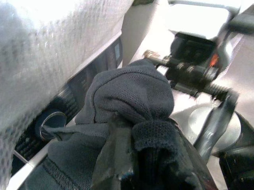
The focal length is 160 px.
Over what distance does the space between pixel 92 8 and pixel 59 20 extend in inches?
2.26

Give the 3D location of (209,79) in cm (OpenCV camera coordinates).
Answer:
(6.6, -1.2, 13.1)

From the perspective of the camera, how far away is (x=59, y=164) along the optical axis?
103 millimetres

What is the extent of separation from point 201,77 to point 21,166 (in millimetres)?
295

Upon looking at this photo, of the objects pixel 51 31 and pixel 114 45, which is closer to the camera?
pixel 51 31

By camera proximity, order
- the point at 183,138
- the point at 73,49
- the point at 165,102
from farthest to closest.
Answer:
the point at 73,49, the point at 165,102, the point at 183,138

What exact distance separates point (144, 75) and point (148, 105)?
0.056ft

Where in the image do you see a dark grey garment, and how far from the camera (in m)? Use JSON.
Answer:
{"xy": [127, 99], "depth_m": 0.085}

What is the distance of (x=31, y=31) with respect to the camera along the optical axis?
12.7cm

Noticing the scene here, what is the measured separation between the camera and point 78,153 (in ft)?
0.334

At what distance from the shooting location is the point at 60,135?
140mm

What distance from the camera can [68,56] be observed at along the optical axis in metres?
0.201

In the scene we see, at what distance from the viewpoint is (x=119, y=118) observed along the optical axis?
0.084 metres

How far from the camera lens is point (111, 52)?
1.322ft

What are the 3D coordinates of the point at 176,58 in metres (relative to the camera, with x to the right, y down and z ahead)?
(0.042, -0.032, 0.141)

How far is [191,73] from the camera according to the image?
0.136 m

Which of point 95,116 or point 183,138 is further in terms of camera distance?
point 95,116

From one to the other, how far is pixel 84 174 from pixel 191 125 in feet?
0.551
